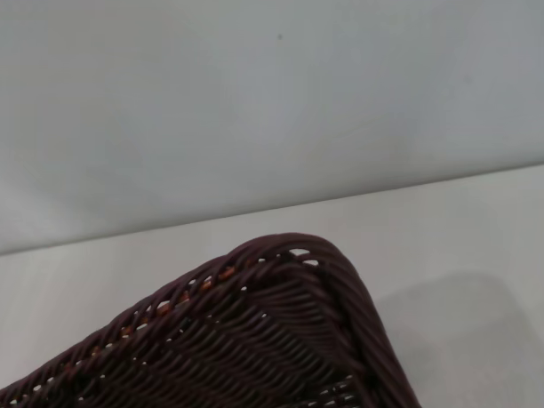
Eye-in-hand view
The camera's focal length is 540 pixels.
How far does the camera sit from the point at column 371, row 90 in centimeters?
36.0

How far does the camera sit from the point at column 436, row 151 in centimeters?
41.0

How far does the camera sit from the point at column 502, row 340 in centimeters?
32.7

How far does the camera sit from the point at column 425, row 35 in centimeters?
32.1

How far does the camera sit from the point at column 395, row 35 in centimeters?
32.3

